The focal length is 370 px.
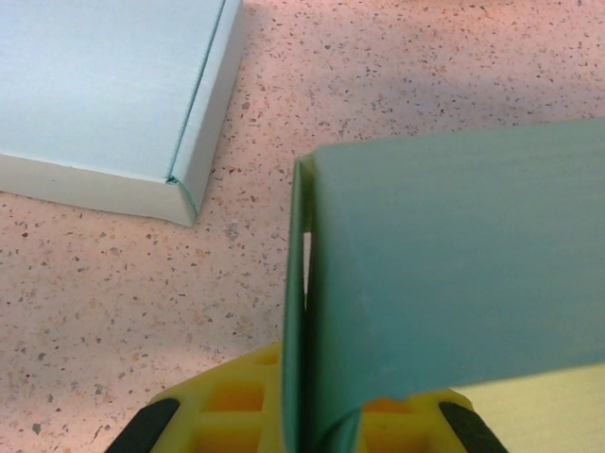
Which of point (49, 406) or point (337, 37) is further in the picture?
point (337, 37)

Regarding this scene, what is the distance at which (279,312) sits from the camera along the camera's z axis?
0.174 m

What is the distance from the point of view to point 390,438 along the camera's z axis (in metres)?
0.058

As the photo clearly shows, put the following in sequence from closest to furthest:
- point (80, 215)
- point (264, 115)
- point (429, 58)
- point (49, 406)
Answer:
1. point (49, 406)
2. point (80, 215)
3. point (264, 115)
4. point (429, 58)

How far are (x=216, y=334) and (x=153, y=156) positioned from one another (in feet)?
0.275

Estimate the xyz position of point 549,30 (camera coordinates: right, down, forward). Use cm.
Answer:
(16.0, -12.7, 23.6)

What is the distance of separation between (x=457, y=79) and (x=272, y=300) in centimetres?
16.9

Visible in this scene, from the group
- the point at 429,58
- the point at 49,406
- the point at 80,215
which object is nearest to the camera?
the point at 49,406

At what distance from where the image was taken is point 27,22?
0.513ft

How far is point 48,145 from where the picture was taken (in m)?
0.143

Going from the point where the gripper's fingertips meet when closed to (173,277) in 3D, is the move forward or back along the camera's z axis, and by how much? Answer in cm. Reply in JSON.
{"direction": "forward", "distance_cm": 8.2}

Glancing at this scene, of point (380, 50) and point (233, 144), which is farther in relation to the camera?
point (380, 50)

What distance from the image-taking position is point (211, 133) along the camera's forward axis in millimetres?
172

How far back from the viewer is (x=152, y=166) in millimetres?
143

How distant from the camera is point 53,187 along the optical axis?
0.161 metres

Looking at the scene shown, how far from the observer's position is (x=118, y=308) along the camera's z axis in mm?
169

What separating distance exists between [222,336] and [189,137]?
0.090 m

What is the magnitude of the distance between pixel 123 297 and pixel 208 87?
0.103m

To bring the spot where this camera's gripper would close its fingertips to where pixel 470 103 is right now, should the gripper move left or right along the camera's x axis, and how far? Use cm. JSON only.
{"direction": "right", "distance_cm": 9.8}

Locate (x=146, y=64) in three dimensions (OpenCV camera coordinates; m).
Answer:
(-0.067, -0.069, 0.156)

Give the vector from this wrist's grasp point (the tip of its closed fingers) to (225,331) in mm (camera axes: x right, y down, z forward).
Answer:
(-37, 15, 77)

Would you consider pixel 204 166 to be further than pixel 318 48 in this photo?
No

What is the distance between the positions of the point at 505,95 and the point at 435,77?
4.4 centimetres

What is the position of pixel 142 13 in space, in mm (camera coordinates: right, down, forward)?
(-72, -95, 163)

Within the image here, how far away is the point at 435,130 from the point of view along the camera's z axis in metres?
0.210

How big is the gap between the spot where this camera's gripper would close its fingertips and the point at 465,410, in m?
0.042
